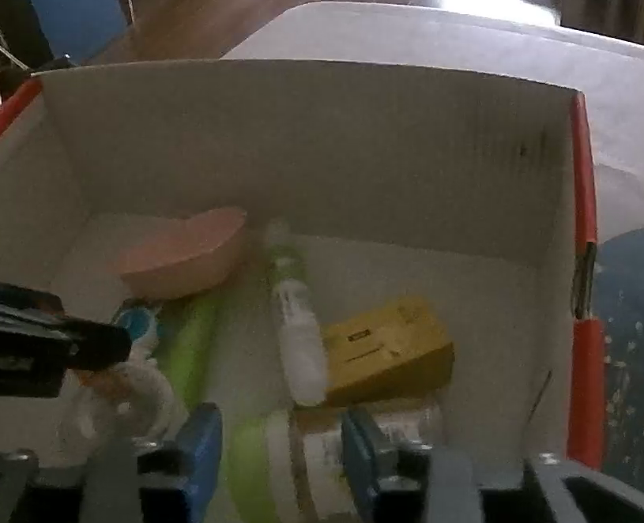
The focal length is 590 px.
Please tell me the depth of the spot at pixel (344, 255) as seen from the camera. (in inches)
Looks like 12.4 in.
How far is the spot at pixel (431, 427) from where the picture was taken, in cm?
It's roughly 20.1 cm from the lens.
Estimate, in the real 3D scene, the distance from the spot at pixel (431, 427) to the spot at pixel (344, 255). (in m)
0.132 m
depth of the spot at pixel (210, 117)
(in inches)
Depth: 11.3 in.
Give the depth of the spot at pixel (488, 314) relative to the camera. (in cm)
It's 27.9 cm away.
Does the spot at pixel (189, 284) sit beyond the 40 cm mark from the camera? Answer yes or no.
No.
